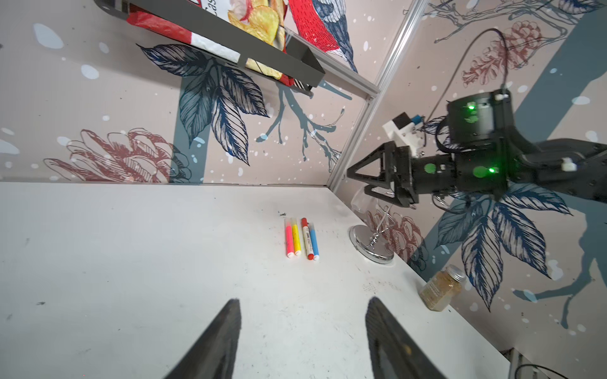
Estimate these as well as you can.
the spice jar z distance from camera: 530 mm
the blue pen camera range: 607 mm
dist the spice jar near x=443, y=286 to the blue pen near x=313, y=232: 348 mm
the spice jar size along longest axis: 122 mm
